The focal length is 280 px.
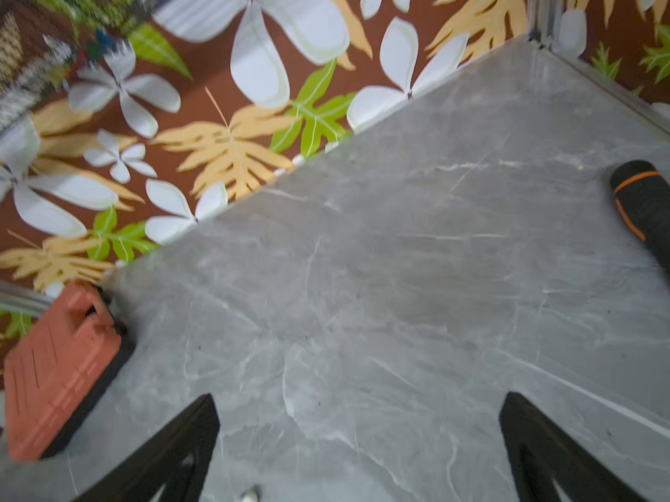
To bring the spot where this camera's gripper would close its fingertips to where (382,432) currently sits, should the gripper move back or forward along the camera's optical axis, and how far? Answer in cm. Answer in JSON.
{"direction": "forward", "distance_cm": 17.3}

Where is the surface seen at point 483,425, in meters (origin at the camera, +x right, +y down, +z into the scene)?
(0.127, 0.139, 0.231)

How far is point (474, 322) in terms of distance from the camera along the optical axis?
0.27 metres

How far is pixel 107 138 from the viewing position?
491mm

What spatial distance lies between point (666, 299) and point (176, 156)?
2.187 ft

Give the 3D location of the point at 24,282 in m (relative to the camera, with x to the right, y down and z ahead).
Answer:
(-0.721, 0.069, 0.717)

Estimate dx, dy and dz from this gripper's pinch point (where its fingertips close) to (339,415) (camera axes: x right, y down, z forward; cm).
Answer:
(0.0, 11.0, 19.9)

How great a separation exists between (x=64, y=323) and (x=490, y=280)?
27.76 inches

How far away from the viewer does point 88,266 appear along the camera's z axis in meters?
0.71

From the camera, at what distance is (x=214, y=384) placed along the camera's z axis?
0.39m

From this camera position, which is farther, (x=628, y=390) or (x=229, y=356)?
(x=229, y=356)

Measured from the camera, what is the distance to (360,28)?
415mm

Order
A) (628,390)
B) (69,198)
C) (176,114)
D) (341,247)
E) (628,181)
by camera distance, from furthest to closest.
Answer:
(69,198), (176,114), (341,247), (628,181), (628,390)

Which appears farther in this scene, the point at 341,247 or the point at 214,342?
the point at 214,342

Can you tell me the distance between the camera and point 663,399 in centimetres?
18.7

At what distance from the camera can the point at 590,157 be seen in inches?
11.26

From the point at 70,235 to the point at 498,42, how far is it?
2.931 feet

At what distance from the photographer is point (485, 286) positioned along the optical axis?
28.1 centimetres

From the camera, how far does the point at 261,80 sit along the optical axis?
1.485 ft

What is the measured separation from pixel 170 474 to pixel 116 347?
0.51 metres

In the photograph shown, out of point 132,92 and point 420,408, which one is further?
point 132,92

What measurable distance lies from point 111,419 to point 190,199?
0.37m

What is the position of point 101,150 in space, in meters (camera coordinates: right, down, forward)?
(-0.389, -0.158, 0.505)

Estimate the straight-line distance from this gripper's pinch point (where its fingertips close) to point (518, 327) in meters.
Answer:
0.23

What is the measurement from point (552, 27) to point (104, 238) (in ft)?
3.01

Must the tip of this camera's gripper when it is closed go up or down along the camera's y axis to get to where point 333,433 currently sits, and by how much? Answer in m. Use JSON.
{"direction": "down", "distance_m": 0.124}

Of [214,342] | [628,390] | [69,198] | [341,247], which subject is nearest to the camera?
[628,390]
